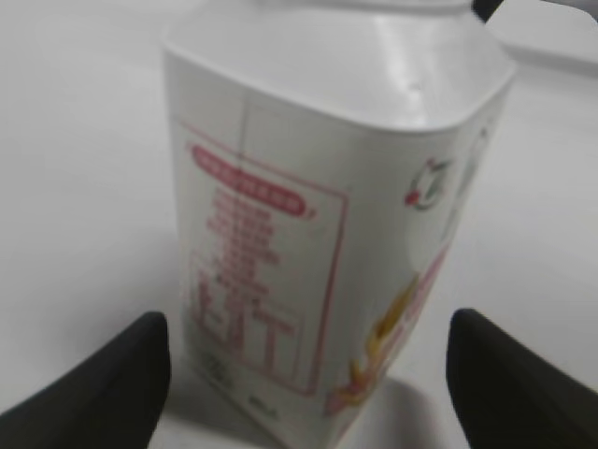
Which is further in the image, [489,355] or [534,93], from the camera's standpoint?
[534,93]

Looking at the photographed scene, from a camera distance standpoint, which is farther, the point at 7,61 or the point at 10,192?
the point at 7,61

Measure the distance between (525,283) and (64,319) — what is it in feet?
0.675

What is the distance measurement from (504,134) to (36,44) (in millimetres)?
377

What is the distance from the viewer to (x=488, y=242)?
248 millimetres

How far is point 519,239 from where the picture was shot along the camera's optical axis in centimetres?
25.3

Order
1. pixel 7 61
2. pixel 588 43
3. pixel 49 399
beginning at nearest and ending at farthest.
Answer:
pixel 49 399, pixel 7 61, pixel 588 43

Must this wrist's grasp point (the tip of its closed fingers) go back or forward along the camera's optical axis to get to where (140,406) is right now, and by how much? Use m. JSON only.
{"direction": "back", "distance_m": 0.028}

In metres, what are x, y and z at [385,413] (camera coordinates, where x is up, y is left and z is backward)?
(-0.070, -0.029, -0.158)

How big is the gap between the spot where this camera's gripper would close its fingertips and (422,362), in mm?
75

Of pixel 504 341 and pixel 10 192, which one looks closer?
pixel 504 341

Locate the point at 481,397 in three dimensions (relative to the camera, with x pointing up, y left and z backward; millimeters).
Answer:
(-38, -37, -94)

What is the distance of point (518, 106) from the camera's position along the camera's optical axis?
39.5cm

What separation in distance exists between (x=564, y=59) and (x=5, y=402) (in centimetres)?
55.9

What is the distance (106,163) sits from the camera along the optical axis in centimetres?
26.9

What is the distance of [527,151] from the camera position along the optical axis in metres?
0.338

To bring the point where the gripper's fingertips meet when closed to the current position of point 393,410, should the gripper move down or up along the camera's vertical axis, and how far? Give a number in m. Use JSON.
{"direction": "down", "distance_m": 0.034}

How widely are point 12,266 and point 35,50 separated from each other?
239mm

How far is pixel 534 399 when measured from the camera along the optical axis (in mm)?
81

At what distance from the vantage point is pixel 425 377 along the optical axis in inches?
6.72

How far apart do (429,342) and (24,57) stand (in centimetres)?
35.6

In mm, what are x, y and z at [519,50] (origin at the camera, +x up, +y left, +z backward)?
(172, -239, -503)

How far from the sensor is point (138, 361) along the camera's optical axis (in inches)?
3.58

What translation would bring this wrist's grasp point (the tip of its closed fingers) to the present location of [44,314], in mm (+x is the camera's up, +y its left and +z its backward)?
(-7, 104, -65)

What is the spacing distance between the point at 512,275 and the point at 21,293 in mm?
222

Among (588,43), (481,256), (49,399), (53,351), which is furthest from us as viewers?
(588,43)

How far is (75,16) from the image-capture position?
1.404 feet
